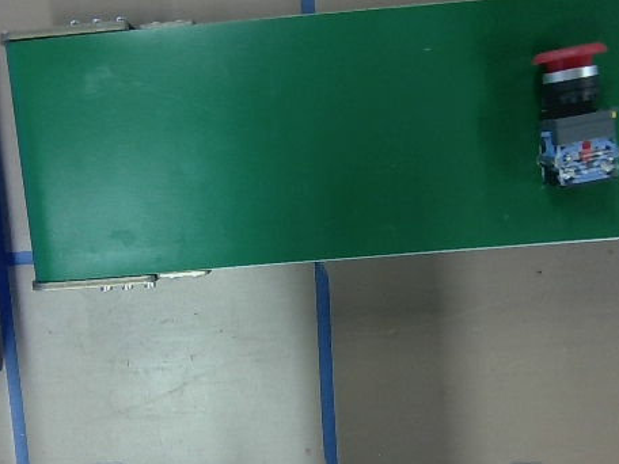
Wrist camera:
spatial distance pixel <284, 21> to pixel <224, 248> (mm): 143
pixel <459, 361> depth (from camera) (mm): 476
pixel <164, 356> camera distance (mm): 468
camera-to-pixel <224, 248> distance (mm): 393
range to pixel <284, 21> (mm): 383
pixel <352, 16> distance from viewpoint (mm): 385
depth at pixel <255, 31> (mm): 383
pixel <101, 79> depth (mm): 382
